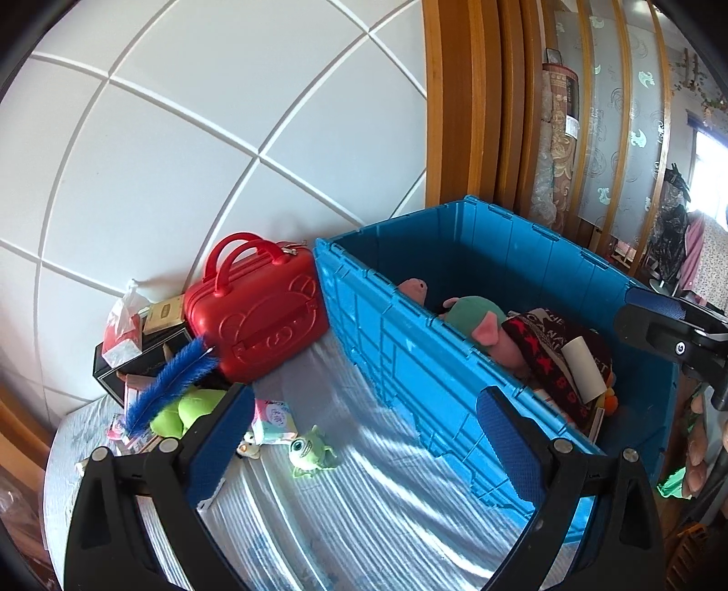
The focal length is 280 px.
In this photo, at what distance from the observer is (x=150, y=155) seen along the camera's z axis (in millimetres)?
372

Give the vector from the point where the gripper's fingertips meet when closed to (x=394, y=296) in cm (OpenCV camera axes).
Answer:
(3.6, -4.8, 19.2)

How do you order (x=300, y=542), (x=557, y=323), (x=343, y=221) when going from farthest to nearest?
(x=343, y=221) > (x=557, y=323) > (x=300, y=542)

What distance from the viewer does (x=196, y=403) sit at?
1.424 feet

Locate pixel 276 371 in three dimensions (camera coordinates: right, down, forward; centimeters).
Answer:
(-20.1, 14.6, 61.5)

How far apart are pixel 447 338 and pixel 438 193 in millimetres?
550

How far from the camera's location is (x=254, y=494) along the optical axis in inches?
15.46

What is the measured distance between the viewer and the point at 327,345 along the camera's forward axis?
0.673 metres

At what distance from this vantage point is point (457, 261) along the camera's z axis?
0.677 metres

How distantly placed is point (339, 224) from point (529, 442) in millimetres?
708

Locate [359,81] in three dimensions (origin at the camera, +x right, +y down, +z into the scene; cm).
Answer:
(-1.1, -54.2, 50.5)

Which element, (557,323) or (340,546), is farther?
(557,323)

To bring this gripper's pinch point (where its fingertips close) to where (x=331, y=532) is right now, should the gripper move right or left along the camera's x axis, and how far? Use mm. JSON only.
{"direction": "left", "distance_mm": 53}

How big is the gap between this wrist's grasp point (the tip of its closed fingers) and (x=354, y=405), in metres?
0.443

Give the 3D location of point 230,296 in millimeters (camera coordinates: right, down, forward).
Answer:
(-240, -22, 467)

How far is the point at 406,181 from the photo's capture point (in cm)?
74.7

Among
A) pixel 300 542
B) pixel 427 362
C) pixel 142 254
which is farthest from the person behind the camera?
pixel 142 254

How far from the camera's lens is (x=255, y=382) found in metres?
0.588

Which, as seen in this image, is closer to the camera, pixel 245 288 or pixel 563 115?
pixel 245 288

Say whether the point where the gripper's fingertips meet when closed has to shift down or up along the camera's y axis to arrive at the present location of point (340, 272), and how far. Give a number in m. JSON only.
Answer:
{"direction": "up", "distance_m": 0.085}

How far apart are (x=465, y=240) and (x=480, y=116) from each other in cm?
35.6

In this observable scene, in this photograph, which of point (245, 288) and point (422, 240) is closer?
point (245, 288)

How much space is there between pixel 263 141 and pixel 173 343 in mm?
470

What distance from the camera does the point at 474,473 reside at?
0.290m

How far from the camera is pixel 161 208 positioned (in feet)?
1.464

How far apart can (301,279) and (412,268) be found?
0.237 meters

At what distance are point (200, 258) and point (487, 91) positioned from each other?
2.733 ft
